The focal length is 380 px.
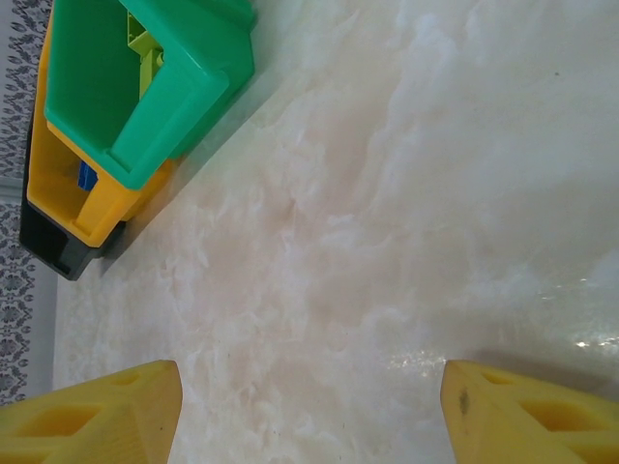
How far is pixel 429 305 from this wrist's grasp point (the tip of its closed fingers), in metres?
0.04

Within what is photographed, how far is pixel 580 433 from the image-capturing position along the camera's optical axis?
0.06m

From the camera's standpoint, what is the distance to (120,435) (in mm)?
65

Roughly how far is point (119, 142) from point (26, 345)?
0.68 meters

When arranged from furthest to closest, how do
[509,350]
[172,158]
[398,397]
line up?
1. [172,158]
2. [398,397]
3. [509,350]

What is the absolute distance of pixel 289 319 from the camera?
0.16 metres

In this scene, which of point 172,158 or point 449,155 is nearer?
point 449,155

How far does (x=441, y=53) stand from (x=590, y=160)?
0.179 feet

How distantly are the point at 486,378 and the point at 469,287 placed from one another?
0.03 m

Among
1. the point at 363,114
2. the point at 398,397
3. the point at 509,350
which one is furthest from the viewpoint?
the point at 363,114

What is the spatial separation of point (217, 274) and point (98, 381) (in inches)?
5.41

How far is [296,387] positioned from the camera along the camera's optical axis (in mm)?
154

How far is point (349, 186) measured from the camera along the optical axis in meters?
0.14

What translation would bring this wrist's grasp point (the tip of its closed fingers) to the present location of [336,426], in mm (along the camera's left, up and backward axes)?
(-9, -33, -42)

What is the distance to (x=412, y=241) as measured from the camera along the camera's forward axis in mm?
117

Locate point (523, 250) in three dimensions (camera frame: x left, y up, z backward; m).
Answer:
(-0.052, -0.004, -0.092)

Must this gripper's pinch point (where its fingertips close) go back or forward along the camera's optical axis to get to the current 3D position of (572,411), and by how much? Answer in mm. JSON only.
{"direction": "back", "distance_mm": 24}

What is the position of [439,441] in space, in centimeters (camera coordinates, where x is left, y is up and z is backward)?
(-3.6, -5.7, -10.5)

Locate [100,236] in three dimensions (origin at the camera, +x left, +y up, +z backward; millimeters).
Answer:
(176, 0, -317)

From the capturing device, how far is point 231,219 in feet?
0.68

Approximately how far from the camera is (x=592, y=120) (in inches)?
3.28

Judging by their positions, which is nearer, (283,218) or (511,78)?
(511,78)

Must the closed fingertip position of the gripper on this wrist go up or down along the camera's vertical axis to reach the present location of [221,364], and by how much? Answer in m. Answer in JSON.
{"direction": "down", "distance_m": 0.033}

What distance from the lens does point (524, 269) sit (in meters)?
0.09

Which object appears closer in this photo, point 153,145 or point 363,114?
point 363,114

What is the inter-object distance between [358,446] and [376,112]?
114 mm
